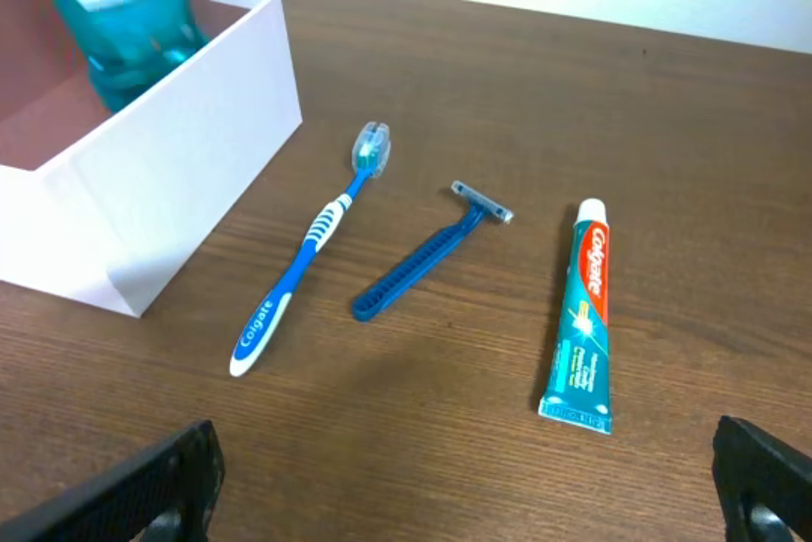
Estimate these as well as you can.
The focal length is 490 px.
**Work out where to send the fingers, relative to themselves, to reach the blue toothbrush seen at [372, 149]. Give it in centimeters.**
left by 5.8 / up by 0.8 / forward by 25.8

**In a straight line, how far is the toothpaste tube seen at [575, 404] from the fingertips? Give it in centimeters.**
14.9

**am I lined up on the blue razor seen at [441, 243] to within 2.4 cm
True or false?**
False

